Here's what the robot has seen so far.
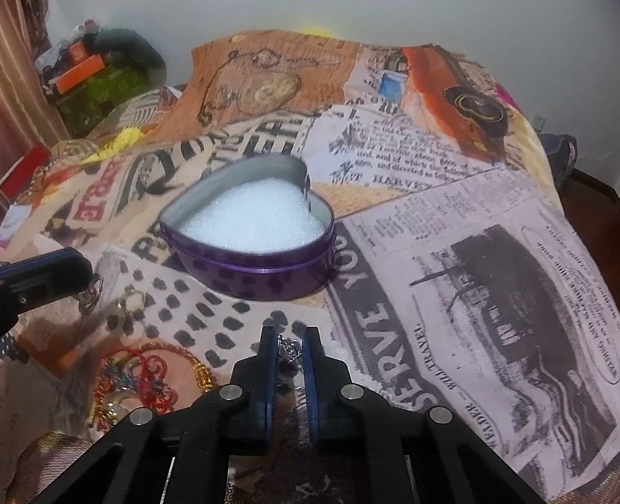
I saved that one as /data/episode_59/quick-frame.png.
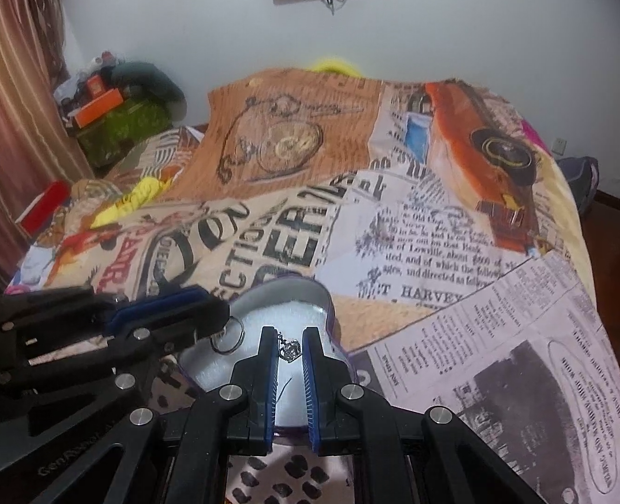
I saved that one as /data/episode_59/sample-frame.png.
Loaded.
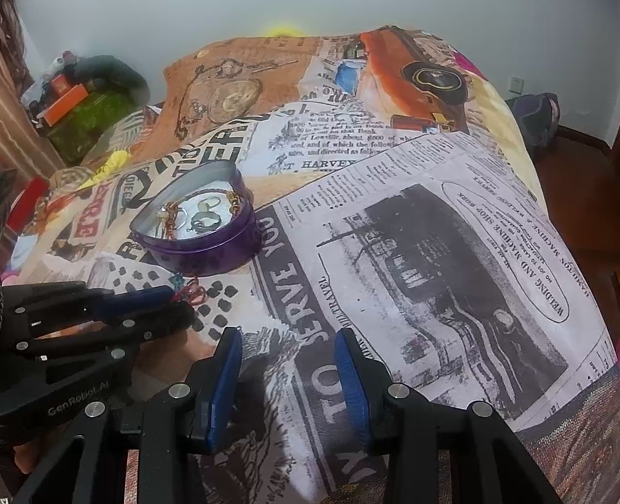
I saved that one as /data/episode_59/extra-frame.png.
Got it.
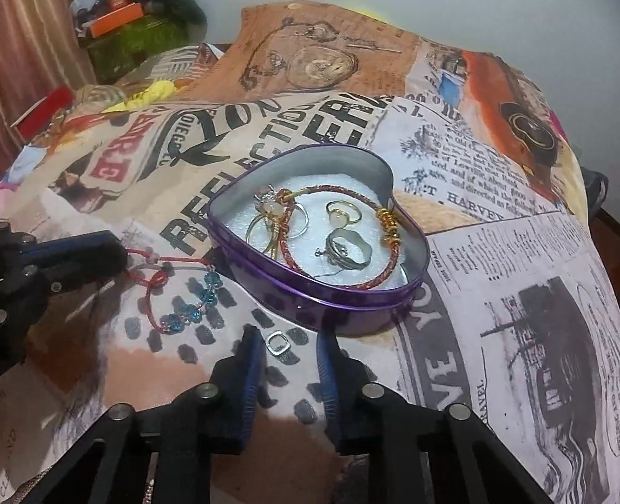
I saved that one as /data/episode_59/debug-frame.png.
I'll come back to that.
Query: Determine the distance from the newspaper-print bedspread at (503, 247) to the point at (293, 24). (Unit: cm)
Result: The actual distance between the newspaper-print bedspread at (503, 247) and the point at (293, 24) is close to 55.3 cm.
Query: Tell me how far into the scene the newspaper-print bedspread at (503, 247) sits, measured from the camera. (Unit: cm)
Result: The newspaper-print bedspread at (503, 247) appears at a camera distance of 15.9 cm.
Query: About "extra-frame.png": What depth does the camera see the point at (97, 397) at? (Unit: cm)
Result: The z-distance from the camera to the point at (97, 397) is 8.2 cm.
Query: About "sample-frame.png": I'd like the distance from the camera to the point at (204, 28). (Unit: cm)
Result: Looking through the camera, the point at (204, 28) is about 106.2 cm away.
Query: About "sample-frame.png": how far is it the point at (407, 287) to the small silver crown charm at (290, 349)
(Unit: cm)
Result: distance from the point at (407, 287) to the small silver crown charm at (290, 349) is roughly 9.8 cm
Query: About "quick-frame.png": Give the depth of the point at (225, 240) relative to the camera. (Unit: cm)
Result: The point at (225, 240) appears at a camera distance of 14.9 cm.
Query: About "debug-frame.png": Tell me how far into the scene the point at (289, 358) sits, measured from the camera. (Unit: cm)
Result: From where the picture was taken, the point at (289, 358) is about 11.6 cm away.
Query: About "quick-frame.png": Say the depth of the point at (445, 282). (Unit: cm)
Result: The distance between the lens and the point at (445, 282) is 14.8 cm.
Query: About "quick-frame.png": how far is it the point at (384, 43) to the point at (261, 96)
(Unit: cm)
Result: Going straight from the point at (384, 43) to the point at (261, 96) covers 97.2 cm.
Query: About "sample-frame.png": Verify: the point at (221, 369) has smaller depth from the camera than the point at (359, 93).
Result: Yes
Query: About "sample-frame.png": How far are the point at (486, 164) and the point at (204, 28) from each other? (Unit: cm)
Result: Taking depth into account, the point at (486, 164) and the point at (204, 28) are 143.6 cm apart.
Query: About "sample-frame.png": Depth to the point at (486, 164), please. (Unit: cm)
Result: The camera is separated from the point at (486, 164) by 44.0 cm.
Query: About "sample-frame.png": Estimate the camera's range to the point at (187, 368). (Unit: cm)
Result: The depth at the point at (187, 368) is 14.0 cm.
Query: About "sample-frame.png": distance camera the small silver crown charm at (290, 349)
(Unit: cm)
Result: Seen from the camera, the small silver crown charm at (290, 349) lies at a depth of 15.8 cm.
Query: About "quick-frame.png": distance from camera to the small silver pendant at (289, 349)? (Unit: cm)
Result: The range from the camera to the small silver pendant at (289, 349) is 12.9 cm.
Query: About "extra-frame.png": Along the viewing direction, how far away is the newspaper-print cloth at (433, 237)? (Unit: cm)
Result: From the lens, the newspaper-print cloth at (433, 237) is about 17.2 cm away.
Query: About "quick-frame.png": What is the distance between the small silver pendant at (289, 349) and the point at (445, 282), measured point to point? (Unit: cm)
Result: A straight line from the small silver pendant at (289, 349) to the point at (445, 282) would be 9.2 cm long.
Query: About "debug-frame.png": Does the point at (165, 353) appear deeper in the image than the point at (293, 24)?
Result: No
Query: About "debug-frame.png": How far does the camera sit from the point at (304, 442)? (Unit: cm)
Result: The depth of the point at (304, 442) is 9.2 cm.
